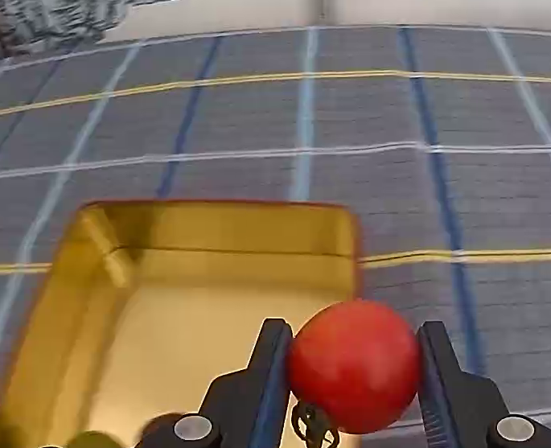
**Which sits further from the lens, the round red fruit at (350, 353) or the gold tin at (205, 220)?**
gold tin

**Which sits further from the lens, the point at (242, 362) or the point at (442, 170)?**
point at (442, 170)

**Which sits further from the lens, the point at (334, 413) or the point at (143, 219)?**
point at (143, 219)

